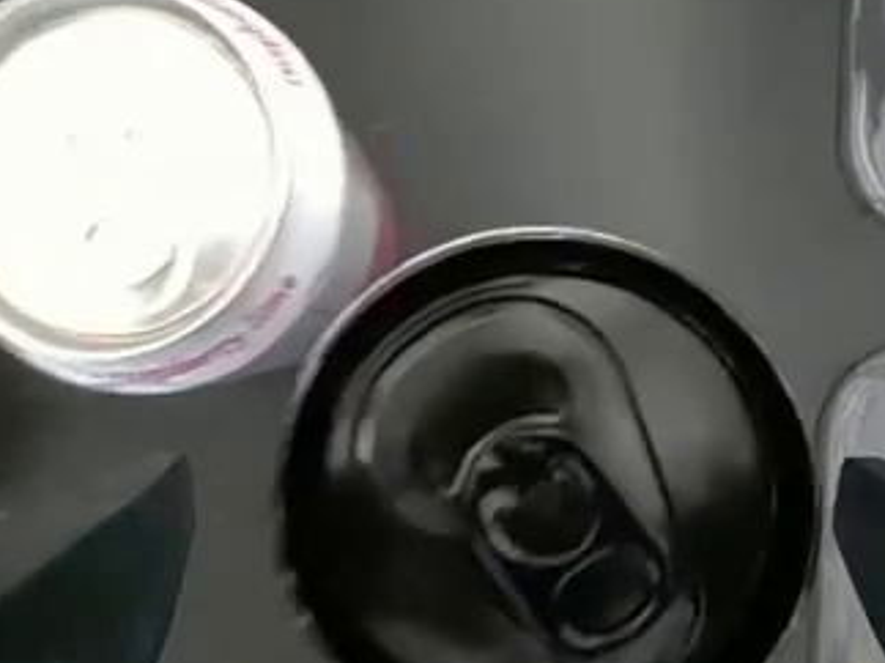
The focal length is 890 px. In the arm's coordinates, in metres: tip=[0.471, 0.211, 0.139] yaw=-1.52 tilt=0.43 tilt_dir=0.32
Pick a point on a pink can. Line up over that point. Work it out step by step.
Pink can: pixel (110, 176)
Spot straight below the gripper: (515, 474)
Gap right in the picture ≈ -0.062 m
Gap up in the picture ≈ 0.041 m
Picture right, in the arm's axes = (cos(yaw), sin(yaw)) = (cos(-1.52), sin(-1.52)) = (0.051, -0.999)
Picture up, in the arm's axes = (-sin(yaw), cos(yaw)) = (0.999, 0.051)
Move = gap right × picture right + gap up × picture up = -0.062 × (0.051, -0.999) + 0.041 × (0.999, 0.051) = (0.038, 0.064) m
Goal = tip + move = (0.471, 0.211) + (0.038, 0.064) = (0.509, 0.275) m
Distance to move = √(0.038² + 0.064²) = 0.074 m
Lined up before moving (within 0.02 m)? 0.074 ≥ 0.02, so no
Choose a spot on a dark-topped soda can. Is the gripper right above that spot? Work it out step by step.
Dark-topped soda can: pixel (543, 499)
Spot straight below the gripper: (515, 474)
Gap right in the picture ≈ 0.004 m
Gap up in the picture ≈ -0.002 m
Picture right, in the arm's axes = (cos(yaw), sin(yaw)) = (cos(-1.52), sin(-1.52)) = (0.051, -0.999)
Picture up, in the arm's axes = (-sin(yaw), cos(yaw)) = (0.999, 0.051)
Move = gap right × picture right + gap up × picture up = 0.004 × (0.051, -0.999) + (-0.002) × (0.999, 0.051) = (-0.002, -0.004) m
Goal = tip + move = (0.471, 0.211) + (-0.002, -0.004) = (0.469, 0.207) m
Distance to move = √((-0.002)² + (-0.004)²) = 0.004 m
Lined up (within 0.02 m)? 0.004 < 0.02, so yes
